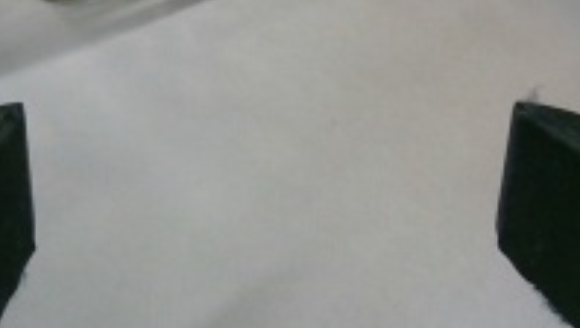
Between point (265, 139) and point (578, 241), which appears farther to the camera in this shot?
point (265, 139)

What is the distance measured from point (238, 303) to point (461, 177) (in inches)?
3.53

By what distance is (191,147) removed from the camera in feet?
0.631

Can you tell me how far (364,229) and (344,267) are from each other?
0.015 metres

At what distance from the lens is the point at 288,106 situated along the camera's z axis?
0.706ft

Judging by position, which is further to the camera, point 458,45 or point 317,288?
point 458,45

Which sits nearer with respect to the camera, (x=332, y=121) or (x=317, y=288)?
(x=317, y=288)

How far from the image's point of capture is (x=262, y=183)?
0.191 m

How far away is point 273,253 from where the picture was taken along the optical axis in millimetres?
176

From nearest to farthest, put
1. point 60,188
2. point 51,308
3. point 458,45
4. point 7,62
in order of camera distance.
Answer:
point 51,308 < point 60,188 < point 7,62 < point 458,45

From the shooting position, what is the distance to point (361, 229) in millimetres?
189

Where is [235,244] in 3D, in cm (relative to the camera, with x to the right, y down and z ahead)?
(-1.5, 2.1, 17.5)

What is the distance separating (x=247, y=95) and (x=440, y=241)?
0.076 metres

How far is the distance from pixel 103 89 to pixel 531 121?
143 millimetres

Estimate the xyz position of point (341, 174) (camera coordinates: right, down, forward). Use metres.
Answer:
(0.015, 0.003, 0.201)

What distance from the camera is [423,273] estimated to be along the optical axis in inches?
7.27

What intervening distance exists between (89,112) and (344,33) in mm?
109

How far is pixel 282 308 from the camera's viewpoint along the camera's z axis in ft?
0.544

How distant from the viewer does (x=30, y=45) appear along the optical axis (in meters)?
0.203

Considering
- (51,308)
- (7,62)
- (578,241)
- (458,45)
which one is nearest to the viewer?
(578,241)

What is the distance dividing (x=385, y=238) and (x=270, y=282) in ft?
0.127

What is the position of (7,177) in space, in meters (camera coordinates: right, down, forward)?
(-0.038, 0.002, 0.083)

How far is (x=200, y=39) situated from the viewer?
0.227m
